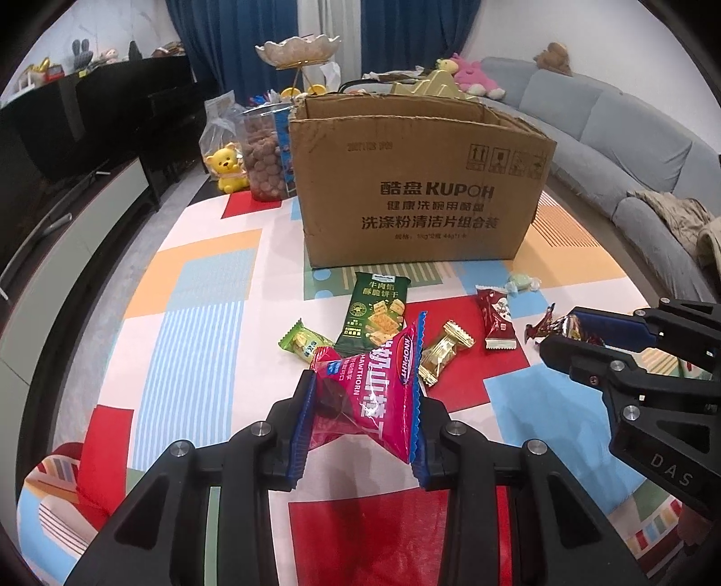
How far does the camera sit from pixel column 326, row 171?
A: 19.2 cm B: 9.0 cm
A: 19.2 cm
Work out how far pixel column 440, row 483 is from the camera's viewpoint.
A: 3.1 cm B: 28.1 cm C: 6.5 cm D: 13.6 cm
C: 6.5 cm
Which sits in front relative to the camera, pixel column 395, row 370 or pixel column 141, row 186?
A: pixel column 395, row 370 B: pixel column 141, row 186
A: pixel column 395, row 370
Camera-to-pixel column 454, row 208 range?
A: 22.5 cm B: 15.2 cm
A: 22.5 cm
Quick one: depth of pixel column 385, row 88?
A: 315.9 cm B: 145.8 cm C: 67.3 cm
B: 145.8 cm
